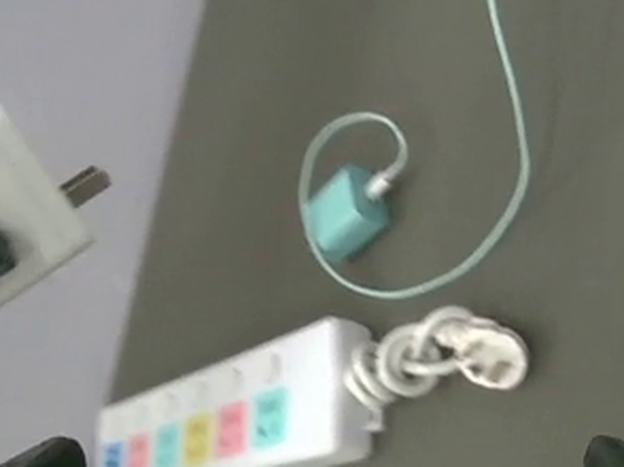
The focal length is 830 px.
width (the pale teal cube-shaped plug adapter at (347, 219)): 4.4 centimetres
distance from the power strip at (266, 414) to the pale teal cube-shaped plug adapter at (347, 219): 12.6 centimetres
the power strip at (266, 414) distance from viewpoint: 50.2 centimetres
